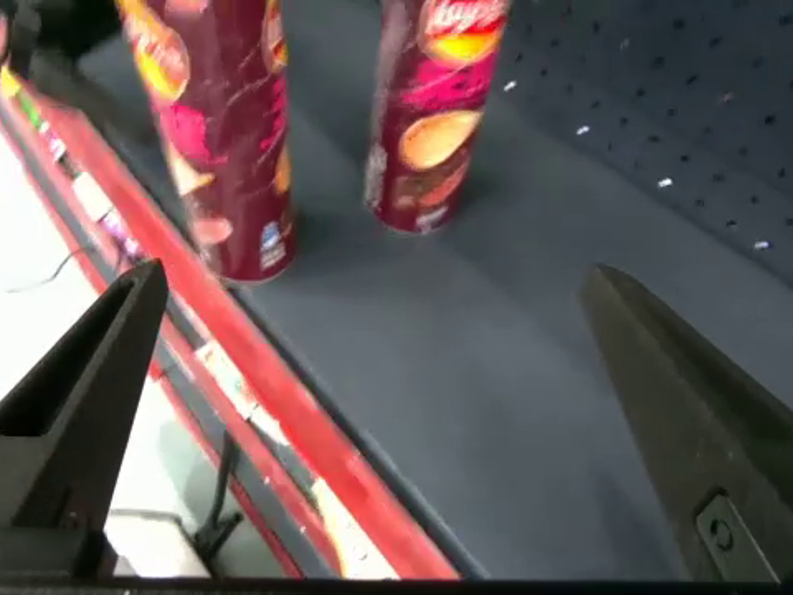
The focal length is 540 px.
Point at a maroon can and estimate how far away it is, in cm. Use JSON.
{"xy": [440, 40], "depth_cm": 25.1}
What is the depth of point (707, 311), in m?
0.33
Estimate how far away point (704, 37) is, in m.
0.32
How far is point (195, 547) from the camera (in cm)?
104.5
